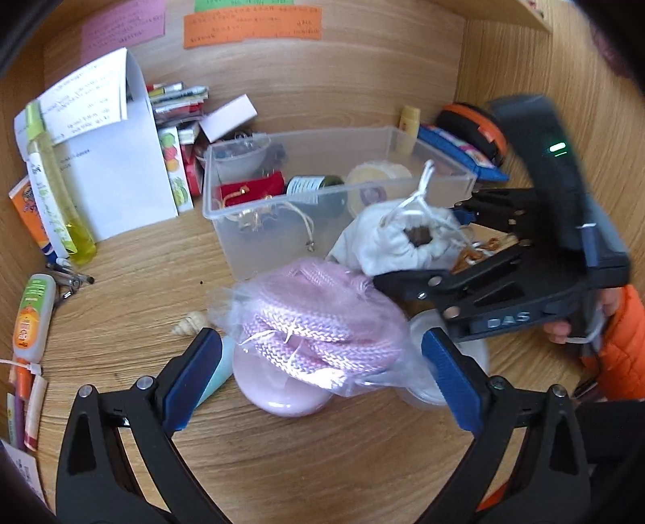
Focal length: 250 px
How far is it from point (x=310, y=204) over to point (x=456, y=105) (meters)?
Around 0.426 meters, point to point.
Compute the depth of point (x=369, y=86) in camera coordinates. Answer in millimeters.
Its depth is about 360 millimeters.
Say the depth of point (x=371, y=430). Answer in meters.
Roughly 0.124 meters.
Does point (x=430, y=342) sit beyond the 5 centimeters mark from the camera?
Yes.
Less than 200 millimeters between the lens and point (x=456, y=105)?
No.
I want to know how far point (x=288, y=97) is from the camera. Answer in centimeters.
Roughly 33.3 centimeters from the viewpoint.
